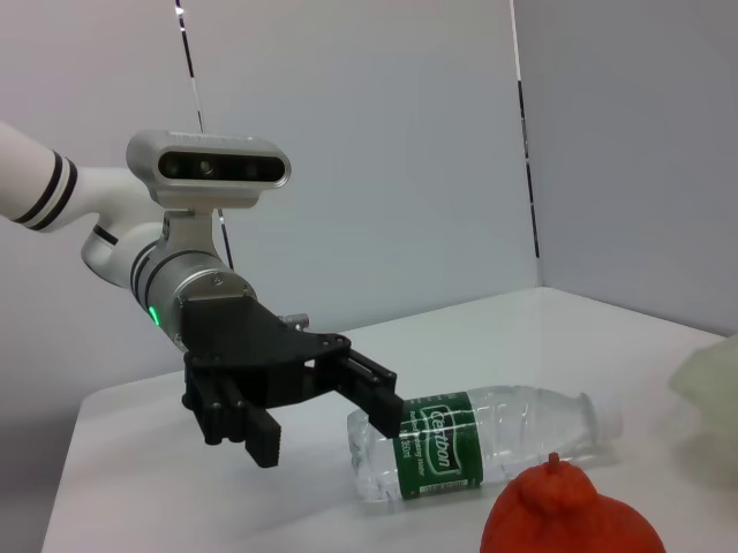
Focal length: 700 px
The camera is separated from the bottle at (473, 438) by 44 centimeters.
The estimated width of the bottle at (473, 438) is 6 centimeters.
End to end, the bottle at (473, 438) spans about 18 centimeters.
